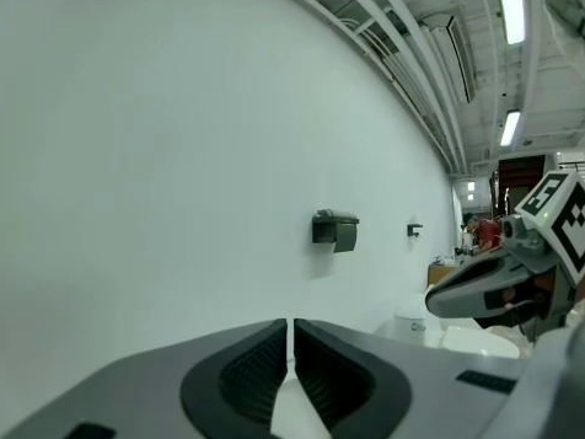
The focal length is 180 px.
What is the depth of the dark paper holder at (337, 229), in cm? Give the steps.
Physical size ≈ 17.7 cm
Edge pixels: (311, 225), (355, 237)
Apparent size = √((355 − 311)² + (237 − 225)²) = 46 px
Distance from the camera = focal length × physical size ÷ apparent size = 180 × 17.7 ÷ 46 = 69.3 cm
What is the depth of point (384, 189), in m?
1.112
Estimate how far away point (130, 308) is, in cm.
33.8
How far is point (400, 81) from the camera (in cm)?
144.5
